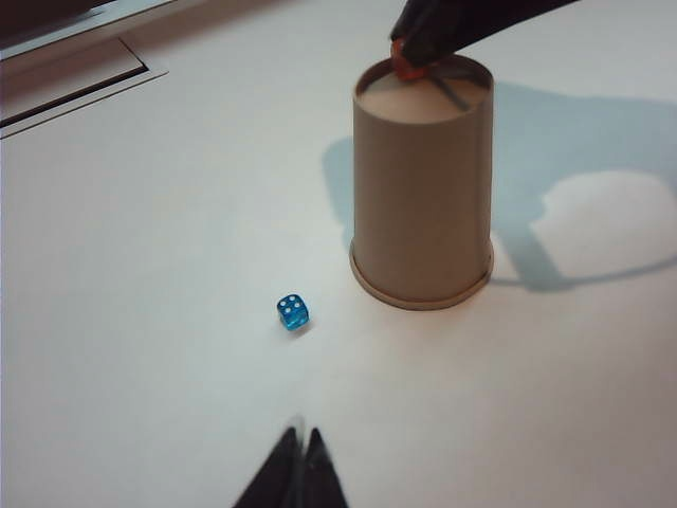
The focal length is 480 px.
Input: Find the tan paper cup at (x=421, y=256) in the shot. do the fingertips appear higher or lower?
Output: lower
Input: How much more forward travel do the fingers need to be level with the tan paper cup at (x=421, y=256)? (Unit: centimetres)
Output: 11.6 cm
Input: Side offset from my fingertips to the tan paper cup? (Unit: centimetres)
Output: right 4.0 cm
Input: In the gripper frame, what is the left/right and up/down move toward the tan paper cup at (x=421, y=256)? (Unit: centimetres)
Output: right 4.0 cm / down 2.2 cm
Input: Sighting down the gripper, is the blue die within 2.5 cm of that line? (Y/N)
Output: N
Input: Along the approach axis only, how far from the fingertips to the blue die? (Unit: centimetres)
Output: 11.4 cm
